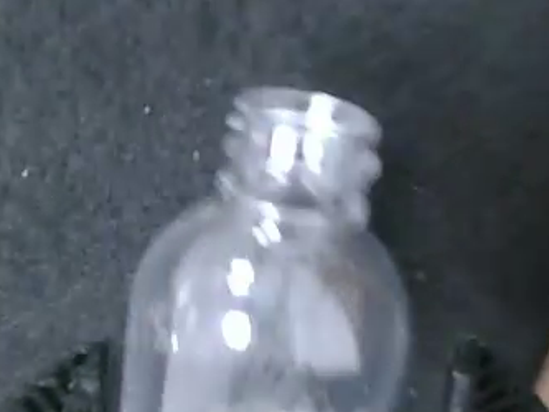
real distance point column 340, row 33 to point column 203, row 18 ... 2 cm.
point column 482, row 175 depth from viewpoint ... 12 cm.
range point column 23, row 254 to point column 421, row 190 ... 7 cm.
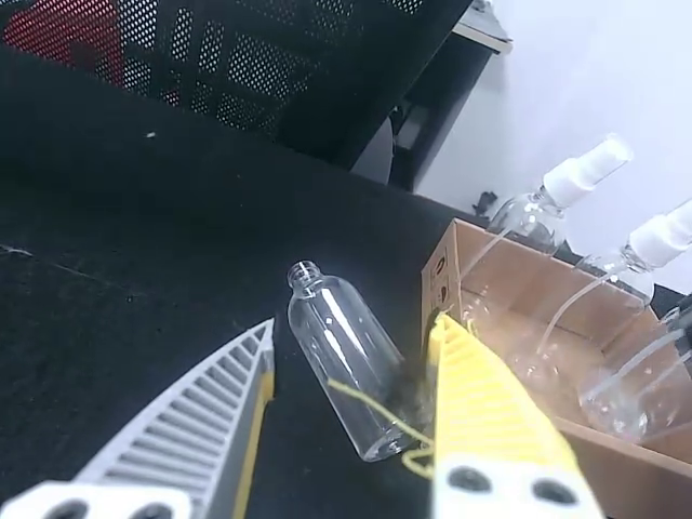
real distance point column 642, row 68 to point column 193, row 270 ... 138 cm.
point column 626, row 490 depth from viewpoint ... 23 cm.
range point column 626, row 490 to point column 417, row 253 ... 20 cm.
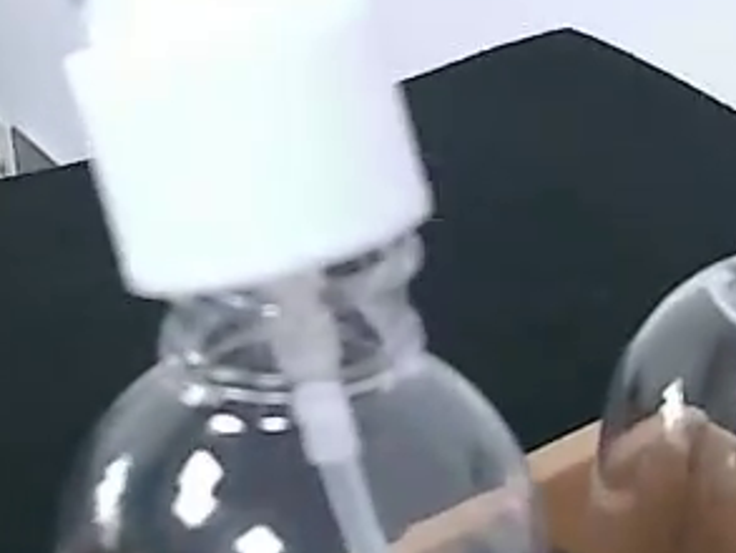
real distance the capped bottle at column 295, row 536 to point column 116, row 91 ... 4 cm.
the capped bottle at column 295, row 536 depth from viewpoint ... 10 cm.
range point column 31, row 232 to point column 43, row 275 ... 2 cm.
